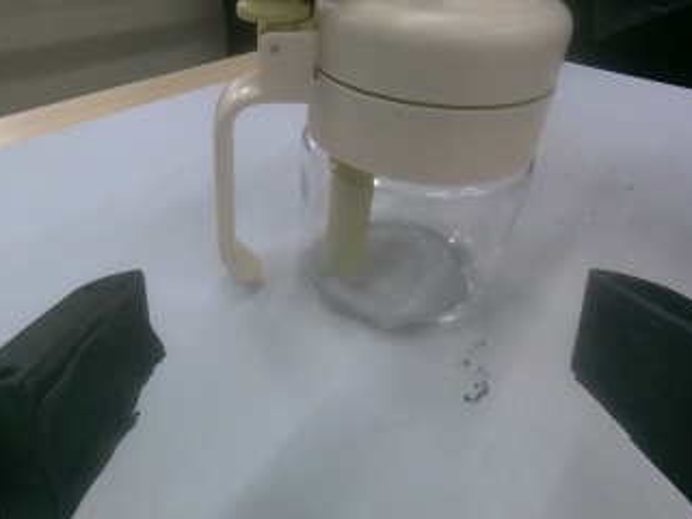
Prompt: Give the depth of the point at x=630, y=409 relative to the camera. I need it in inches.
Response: Around 3.2in.

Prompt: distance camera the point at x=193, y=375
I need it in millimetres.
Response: Around 167mm.

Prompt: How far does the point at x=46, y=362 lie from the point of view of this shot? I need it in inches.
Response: Around 2.3in.

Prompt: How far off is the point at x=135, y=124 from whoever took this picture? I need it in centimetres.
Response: Around 31.6cm.

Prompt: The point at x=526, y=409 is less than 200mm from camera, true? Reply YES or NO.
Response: YES.

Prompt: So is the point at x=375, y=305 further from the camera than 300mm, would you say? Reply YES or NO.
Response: NO.

